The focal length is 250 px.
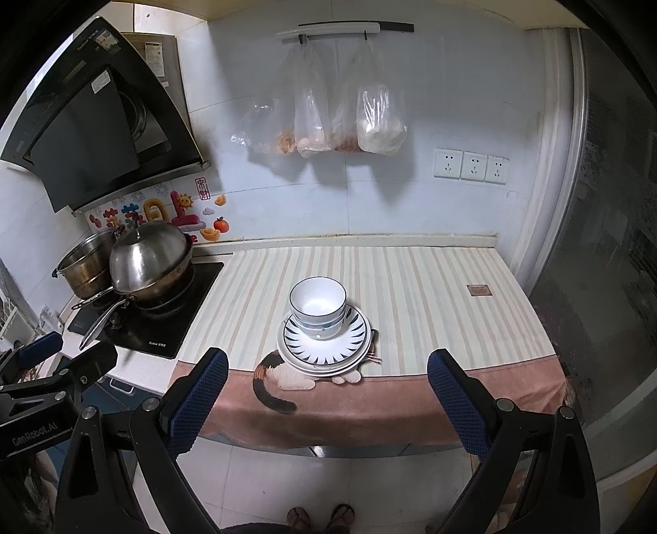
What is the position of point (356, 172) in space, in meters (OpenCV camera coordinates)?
(0.086, -0.308, 0.691)

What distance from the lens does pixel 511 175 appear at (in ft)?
2.021

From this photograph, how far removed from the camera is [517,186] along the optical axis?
0.638m

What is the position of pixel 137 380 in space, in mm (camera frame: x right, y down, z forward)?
(-506, 271, 496)

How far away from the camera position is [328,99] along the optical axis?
1.676 ft

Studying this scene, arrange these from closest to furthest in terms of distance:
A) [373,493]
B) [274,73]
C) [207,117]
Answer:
[274,73], [207,117], [373,493]

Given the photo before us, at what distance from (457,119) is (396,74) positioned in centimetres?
21.2

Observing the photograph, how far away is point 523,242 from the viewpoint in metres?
0.647

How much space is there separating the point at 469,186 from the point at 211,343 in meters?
0.877

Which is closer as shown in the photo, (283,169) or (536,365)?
(536,365)

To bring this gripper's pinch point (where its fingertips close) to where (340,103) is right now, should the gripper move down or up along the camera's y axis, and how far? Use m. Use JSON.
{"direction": "up", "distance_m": 0.465}

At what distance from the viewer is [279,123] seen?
1.759 ft

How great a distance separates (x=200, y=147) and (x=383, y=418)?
0.869 meters

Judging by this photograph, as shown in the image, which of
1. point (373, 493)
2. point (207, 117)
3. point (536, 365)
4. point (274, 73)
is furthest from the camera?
point (373, 493)

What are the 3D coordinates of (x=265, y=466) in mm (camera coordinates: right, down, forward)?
(-292, 886, 930)

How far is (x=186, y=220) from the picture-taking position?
824mm

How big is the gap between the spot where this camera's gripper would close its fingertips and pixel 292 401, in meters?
0.402

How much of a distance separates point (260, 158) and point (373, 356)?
619 millimetres

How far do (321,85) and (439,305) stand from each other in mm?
636

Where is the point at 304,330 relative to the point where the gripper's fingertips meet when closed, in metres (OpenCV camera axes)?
(-0.047, 0.073, 0.390)

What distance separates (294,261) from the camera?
823 mm

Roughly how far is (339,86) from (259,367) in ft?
2.275

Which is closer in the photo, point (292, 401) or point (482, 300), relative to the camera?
point (292, 401)

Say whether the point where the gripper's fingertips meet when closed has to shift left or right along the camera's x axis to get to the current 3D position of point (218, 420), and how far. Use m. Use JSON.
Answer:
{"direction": "left", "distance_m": 0.262}

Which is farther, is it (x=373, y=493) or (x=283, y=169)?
(x=373, y=493)

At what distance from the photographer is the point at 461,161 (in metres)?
0.623

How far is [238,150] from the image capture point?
2.147 ft
